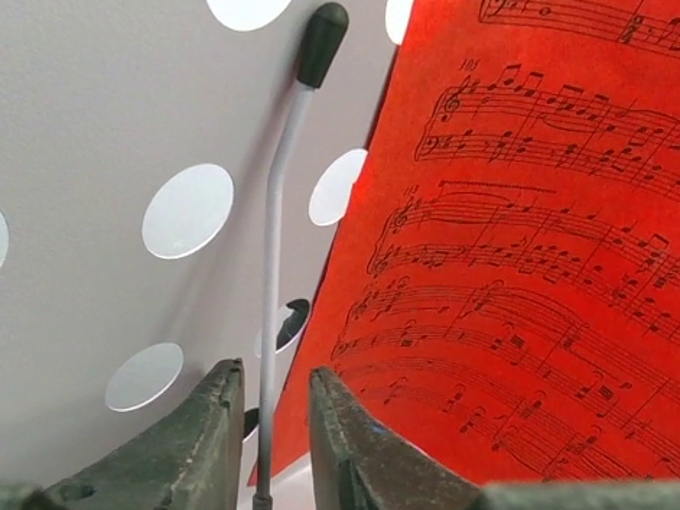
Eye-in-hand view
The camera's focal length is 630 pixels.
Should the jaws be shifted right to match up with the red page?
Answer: Yes
